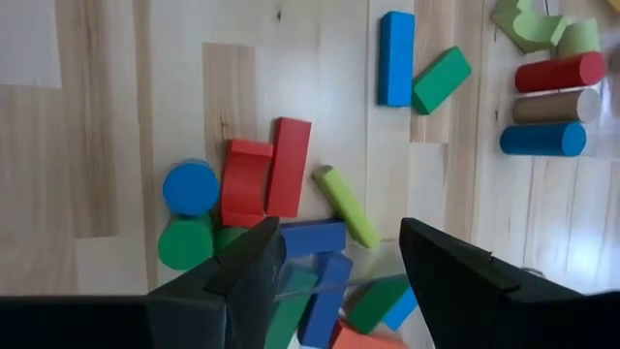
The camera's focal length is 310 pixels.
Input: width of the yellow-green bar at (348, 206)? Tell me briefly.
Output: 2.0 cm or so.
Input: Figure out whether the red bar at (289, 168) or the blue cylinder is nearer the camera. Answer in a sentence.
Output: That would be the blue cylinder.
Input: Let me know the depth of the yellow-green bar at (348, 206). Tell me briefly.
Output: 24.6 cm, roughly.
Input: What is the longest dimension of the yellow-green bar at (348, 206)? Tell me briefly.
Output: 8.0 cm or so.
